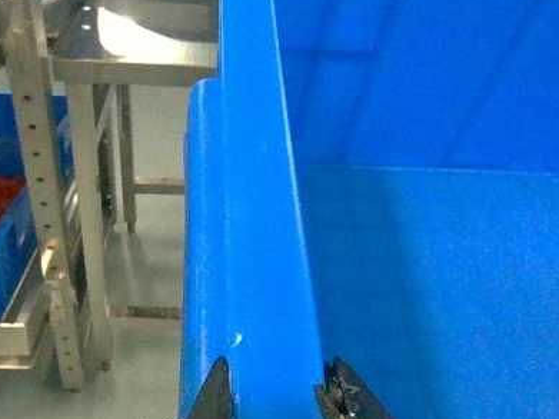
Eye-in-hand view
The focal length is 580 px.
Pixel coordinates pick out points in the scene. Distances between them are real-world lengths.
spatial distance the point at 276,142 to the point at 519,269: 23.8 centimeters.
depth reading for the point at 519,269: 31.6 centimeters.
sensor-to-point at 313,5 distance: 24.8 centimeters.
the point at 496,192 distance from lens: 34.5 centimeters.
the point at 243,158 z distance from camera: 11.5 centimeters.
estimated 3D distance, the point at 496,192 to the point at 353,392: 28.8 centimeters.
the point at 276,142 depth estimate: 12.0 centimeters.
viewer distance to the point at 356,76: 28.6 centimeters.
